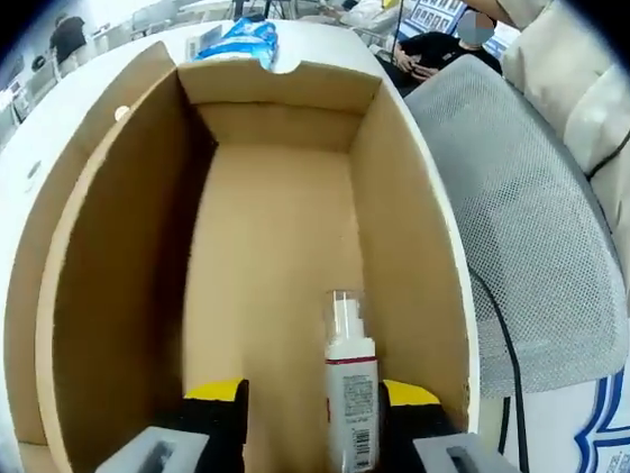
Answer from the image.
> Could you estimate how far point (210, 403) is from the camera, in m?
0.070
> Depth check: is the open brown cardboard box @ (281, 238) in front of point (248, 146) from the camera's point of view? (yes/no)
yes
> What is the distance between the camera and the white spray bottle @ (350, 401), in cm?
10.2
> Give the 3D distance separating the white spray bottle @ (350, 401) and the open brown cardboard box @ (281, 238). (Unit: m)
0.116
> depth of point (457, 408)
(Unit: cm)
6.0
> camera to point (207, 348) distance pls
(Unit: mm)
124
